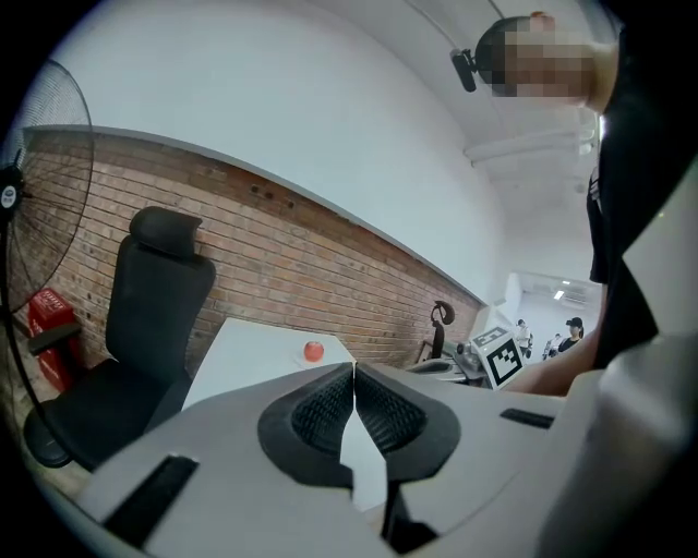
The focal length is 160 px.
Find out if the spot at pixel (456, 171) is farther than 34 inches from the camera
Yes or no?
yes
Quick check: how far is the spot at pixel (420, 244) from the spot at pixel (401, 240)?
roughly 19.1 centimetres
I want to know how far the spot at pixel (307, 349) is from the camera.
About 60.6 centimetres.
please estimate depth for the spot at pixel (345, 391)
9.4 centimetres or so.
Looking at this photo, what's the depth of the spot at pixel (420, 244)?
The spot at pixel (420, 244) sits about 110.0 centimetres away.
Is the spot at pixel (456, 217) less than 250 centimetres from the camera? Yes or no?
yes
